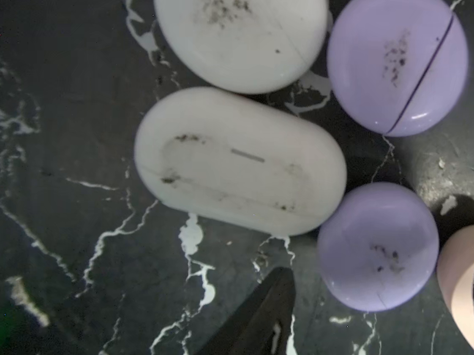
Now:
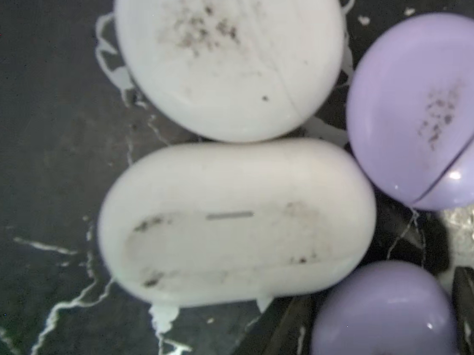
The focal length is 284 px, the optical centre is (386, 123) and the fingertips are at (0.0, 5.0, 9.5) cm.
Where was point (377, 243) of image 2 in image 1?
[361, 173]
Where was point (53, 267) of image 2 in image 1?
[98, 201]
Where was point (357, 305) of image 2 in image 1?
[352, 214]
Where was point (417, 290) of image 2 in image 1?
[400, 199]
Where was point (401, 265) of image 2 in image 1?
[384, 184]
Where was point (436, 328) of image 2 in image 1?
[417, 227]
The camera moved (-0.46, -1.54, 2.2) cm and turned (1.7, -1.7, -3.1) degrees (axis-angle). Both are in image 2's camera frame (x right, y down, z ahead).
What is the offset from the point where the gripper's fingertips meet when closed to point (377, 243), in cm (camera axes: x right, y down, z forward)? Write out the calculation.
Same point in image 1: (361, 173)
Lens distortion: small
With the camera's turn undone = (361, 173) rotated by (-1.7, 1.7, 3.1) degrees = (366, 180)
Shift in y = 180 - 243 = -63 px
Pixels from centre = 180 - 123 = 57 px
Depth = (focal length · move down - pixels from centre · move ahead) / shift = (284 · (-1.54) - 57 · 2.2) / (-63) = (-437.36 - 125.4) / (-63) = -562.76 / (-63) = 8.9 cm
Right of the camera ≈ -0.3 cm
Down from the camera ≈ 3.5 cm
Offset = (right, down, depth) - fingertips = (-0.3, 3.5, 8.9) - (0.0, 5.0, 9.5) = (-0.3, -1.5, -0.6) cm
Between the fingers? maybe
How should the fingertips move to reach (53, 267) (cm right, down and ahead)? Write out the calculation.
Same point in image 1: (98, 201)
Lens distortion: small
With the camera's turn undone = (98, 201) rotated by (-1.7, 1.7, 3.1) degrees = (109, 193)
Shift in y = 193 - 267 = -74 px
Pixels from centre = 193 - 123 = 70 px
Depth = (focal length · move down - pixels from centre · move ahead) / shift = (284 · (-1.54) - 70 · 2.2) / (-74) = (-437.36 - 154) / (-74) = -591.36 / (-74) = 8.0 cm
Right of the camera ≈ -9.4 cm
Down from the camera ≈ 3.8 cm
Offset = (right, down, depth) - fingertips = (-9.4, 3.8, 8.0) - (0.0, 5.0, 9.5) = (-9.4, -1.2, -1.5) cm
Between the fingers? no
